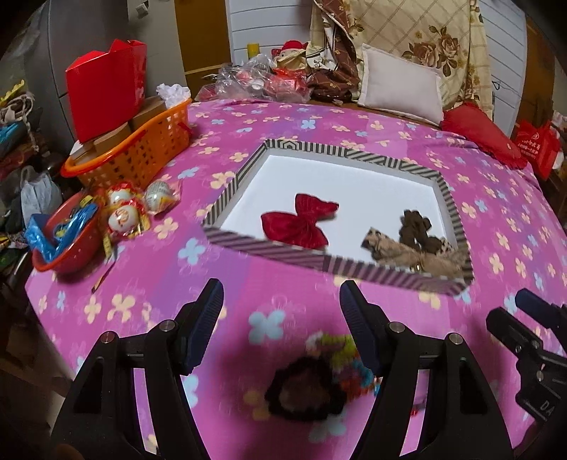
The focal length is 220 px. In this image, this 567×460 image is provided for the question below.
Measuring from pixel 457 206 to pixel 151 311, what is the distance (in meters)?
0.500

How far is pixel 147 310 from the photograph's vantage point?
20.8 centimetres

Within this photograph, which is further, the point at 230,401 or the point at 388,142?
the point at 388,142

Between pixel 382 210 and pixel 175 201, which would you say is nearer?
pixel 382 210

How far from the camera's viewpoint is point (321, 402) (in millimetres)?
141

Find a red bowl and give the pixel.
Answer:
(67, 237)

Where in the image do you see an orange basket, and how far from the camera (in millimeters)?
[134, 151], 309 millimeters

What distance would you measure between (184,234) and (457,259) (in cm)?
35.5

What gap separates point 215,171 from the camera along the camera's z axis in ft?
1.261

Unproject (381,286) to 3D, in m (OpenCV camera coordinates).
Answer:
(0.112, 0.061, 0.219)

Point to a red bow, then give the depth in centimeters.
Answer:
[299,222], 25.2 centimeters

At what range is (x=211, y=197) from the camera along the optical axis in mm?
332

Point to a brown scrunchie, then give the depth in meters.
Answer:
(416,232), 0.239 meters

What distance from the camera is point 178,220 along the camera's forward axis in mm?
303

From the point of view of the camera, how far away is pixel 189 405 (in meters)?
0.142

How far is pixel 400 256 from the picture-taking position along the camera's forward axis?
0.213 meters

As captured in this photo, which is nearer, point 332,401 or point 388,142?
point 332,401

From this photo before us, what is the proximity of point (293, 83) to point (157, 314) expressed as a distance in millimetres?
891

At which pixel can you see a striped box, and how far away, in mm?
[269,249], 232 mm

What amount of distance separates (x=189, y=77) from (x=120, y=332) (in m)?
1.414

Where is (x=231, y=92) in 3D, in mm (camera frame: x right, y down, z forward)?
(-186, -526, 689)

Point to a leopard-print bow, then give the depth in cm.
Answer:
(411, 253), 21.3 cm

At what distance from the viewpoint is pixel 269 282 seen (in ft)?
0.760
